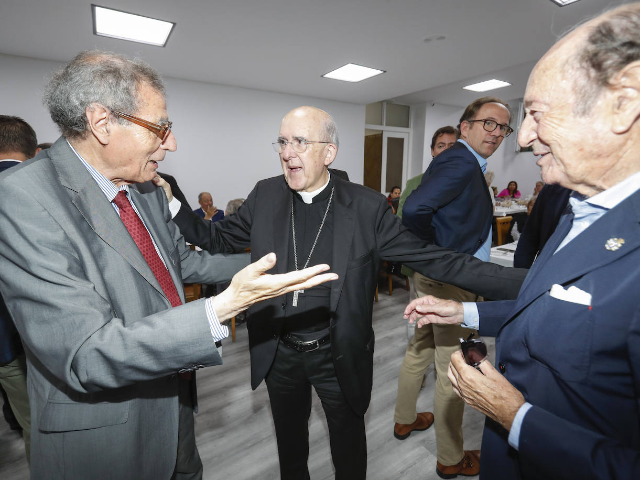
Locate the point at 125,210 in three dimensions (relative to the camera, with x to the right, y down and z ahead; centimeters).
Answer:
(-72, -11, 118)

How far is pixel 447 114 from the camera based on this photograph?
10036 millimetres

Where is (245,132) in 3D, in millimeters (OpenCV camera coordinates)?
(-1581, -2261, 6884)

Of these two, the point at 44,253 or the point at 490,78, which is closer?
the point at 44,253

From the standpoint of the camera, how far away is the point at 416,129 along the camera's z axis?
1002 cm

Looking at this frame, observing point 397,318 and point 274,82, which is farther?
point 274,82

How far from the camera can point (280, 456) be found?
1.72 metres

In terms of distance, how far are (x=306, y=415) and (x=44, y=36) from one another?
5365mm

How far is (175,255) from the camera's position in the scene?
1440mm

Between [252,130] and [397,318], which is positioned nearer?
[397,318]

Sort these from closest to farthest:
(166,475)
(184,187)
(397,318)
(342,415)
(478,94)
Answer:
1. (166,475)
2. (342,415)
3. (397,318)
4. (184,187)
5. (478,94)

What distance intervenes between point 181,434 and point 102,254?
93cm

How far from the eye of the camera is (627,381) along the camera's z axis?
28.9 inches

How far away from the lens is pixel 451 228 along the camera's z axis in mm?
2217

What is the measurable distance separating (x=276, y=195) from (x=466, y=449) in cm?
219

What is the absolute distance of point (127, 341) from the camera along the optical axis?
0.82 metres

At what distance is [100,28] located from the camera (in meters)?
3.78

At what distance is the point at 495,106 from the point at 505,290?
58.2 inches

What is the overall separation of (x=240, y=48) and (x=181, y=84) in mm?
2128

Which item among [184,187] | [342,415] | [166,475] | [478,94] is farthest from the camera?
[478,94]

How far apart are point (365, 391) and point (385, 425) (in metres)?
1.20

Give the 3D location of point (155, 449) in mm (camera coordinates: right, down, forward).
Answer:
(-571, 727, 1122)

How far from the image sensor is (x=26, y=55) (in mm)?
4675
